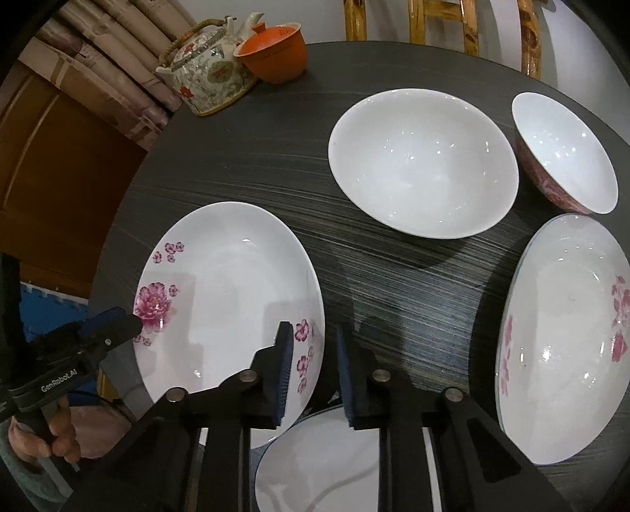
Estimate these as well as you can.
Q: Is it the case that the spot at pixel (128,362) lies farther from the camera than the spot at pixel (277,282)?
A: yes
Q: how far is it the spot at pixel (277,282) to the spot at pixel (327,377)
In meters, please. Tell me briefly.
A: Around 0.075 m.
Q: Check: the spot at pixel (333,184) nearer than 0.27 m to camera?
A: yes
